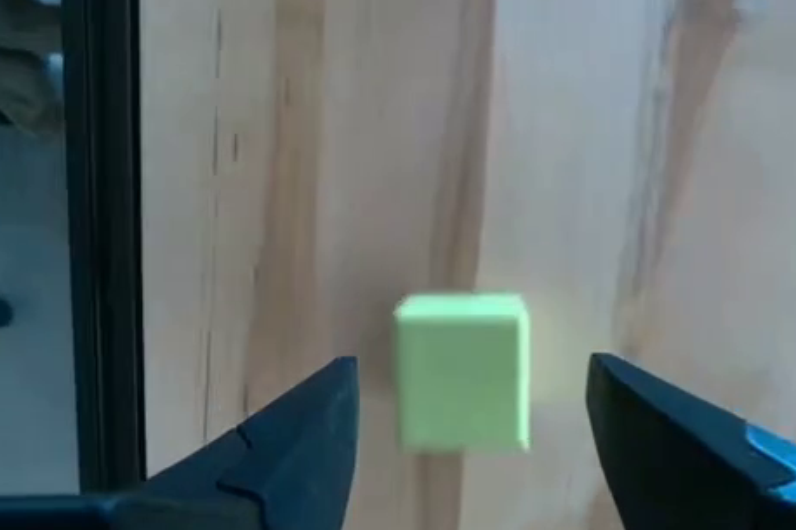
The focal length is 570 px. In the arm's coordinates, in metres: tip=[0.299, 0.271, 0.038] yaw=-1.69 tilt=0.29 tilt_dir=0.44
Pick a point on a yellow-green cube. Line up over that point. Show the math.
Yellow-green cube: at (463, 365)
Where the gripper would land: (483, 358)
Error right in the image ~ -0.005 m
Error up in the image ~ -0.002 m
Image right, in the arm's axes = (cos(yaw), sin(yaw)) = (cos(-1.69), sin(-1.69)) = (-0.119, -0.993)
Image up, in the arm's axes = (-sin(yaw), cos(yaw)) = (0.993, -0.119)
Move = error right * image right + error up * image up = -0.005 * (-0.119, -0.993) + (-0.002) * (0.993, -0.119) = (-0.001, 0.005) m
New position = tip + move = (0.299, 0.271) + (-0.001, 0.005) = (0.298, 0.276) m
Length of the move = sqrt((-0.001)**2 + 0.005**2) = 0.005 m
Lined up before the move (within 0.02 m)? 0.005 < 0.02, so yes
